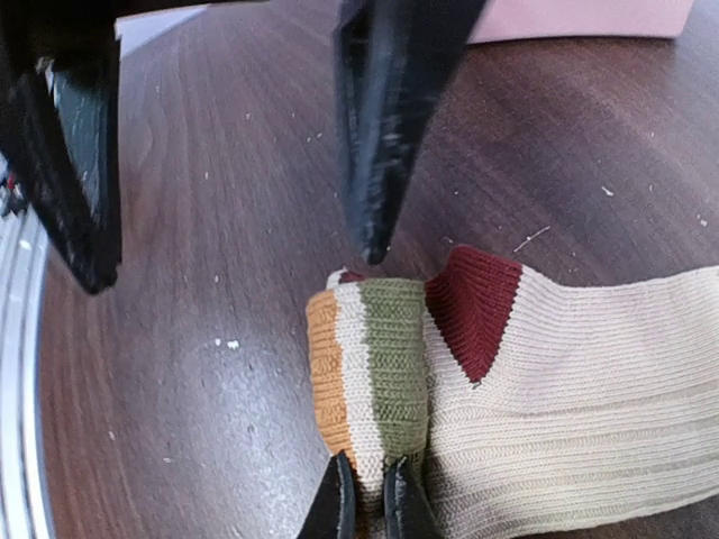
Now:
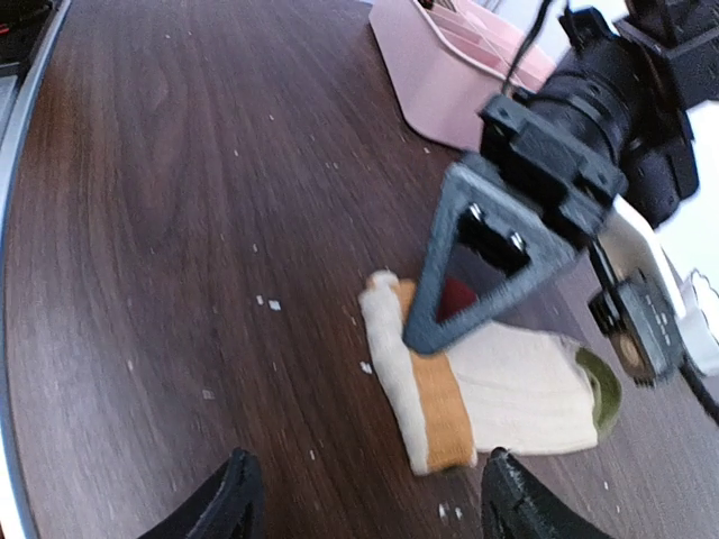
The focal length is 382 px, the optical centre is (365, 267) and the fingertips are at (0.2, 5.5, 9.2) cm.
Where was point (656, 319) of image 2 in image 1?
out of view
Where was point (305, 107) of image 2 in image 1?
[288, 84]
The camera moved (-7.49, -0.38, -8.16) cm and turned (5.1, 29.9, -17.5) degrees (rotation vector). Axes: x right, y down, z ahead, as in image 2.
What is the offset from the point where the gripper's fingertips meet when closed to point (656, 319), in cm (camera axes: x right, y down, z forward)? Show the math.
In image 1: out of view, so can't triangulate
Depth ≈ 13.2 cm
Right of the camera ≈ 12.8 cm
Down from the camera ≈ 2.3 cm
Offset = (right, down, depth) − fingertips = (12.8, 2.3, 13.2) − (0.2, 5.5, 9.2) = (12.6, -3.2, 4.0) cm
Between the fingers? no
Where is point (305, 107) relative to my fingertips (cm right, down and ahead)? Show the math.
In image 1: (288, 84)
Lens distortion: significant, but it mostly cancels in the depth
With the camera's turn undone = (288, 84) rotated by (-5.1, -29.9, 17.5) degrees = (120, 36)
Parallax in x = 120 − 305 = -185 px
Pixels from centre = 120 − 365 = -245 px
Depth = (focal length × move right − pixels from centre × move ahead) / parallax = (382 × (-7.49) − (-245) × (-8.16)) / (-185) = (-2861.18 − 1999.2) / (-185) = -4860.38 / (-185) = 26.3 cm
Right of the camera ≈ -4.4 cm
Down from the camera ≈ -11.8 cm
Offset = (right, down, depth) − fingertips = (-4.4, -11.8, 26.3) − (0.2, 5.5, 9.2) = (-4.6, -17.3, 17.1) cm
Between the fingers? no
